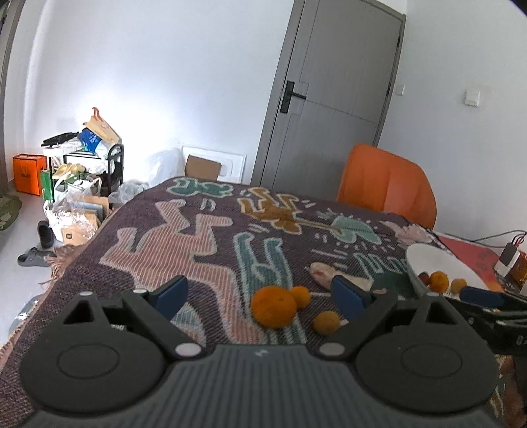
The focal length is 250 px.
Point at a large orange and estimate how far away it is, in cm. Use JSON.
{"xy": [273, 307], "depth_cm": 20.9}
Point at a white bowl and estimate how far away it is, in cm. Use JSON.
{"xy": [423, 257], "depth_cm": 36.7}
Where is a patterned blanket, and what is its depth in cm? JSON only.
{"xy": [235, 239], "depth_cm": 33.9}
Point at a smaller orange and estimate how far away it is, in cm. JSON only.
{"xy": [300, 293], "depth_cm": 24.4}
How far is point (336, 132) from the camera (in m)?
1.644
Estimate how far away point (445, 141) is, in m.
1.001
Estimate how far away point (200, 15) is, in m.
1.201
